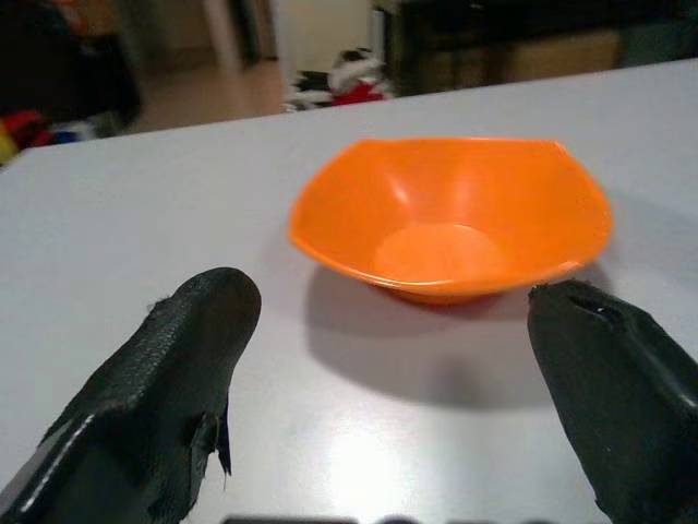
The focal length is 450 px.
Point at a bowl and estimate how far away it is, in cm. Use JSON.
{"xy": [453, 214], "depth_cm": 35.2}
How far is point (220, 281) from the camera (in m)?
0.086
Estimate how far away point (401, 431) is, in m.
0.233
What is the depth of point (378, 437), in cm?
23.1
